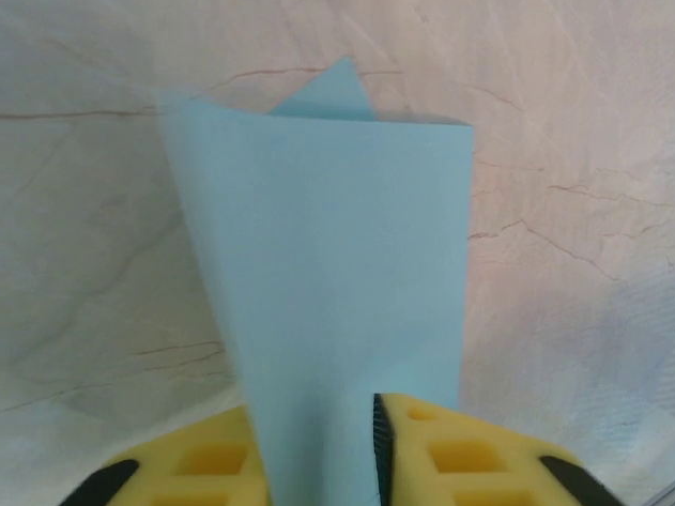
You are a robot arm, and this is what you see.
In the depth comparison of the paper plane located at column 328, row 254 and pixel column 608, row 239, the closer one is the paper plane located at column 328, row 254.
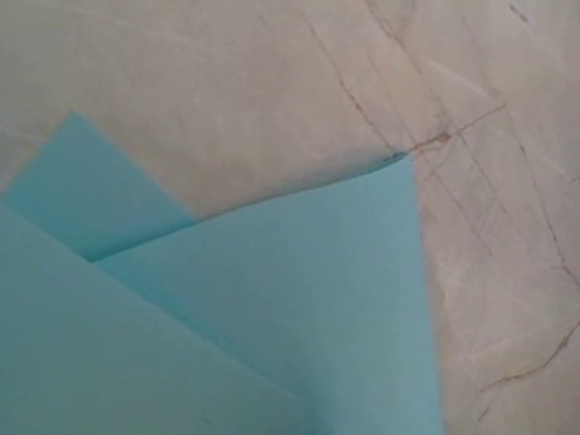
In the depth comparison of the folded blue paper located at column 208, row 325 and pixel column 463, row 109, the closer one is the folded blue paper located at column 208, row 325.
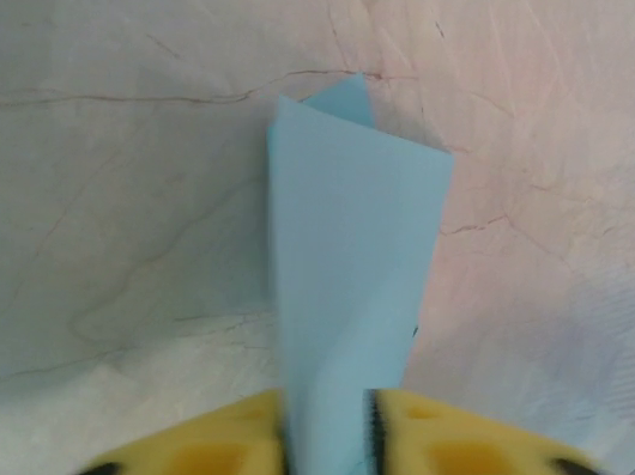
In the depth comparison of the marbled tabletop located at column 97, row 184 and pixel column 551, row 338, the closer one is the marbled tabletop located at column 97, row 184.
